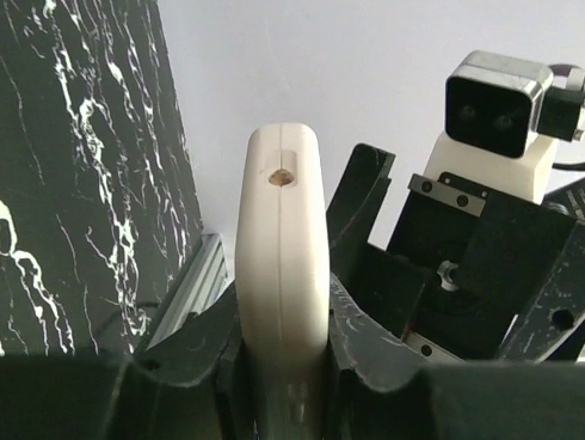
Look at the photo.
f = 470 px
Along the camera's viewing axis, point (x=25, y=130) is 12 inches out.
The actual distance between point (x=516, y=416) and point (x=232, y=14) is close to 27 inches.
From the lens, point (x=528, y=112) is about 8 inches away.
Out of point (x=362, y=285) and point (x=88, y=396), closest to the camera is point (x=88, y=396).
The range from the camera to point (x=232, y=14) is 25 inches.
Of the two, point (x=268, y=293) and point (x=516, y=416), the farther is point (x=268, y=293).
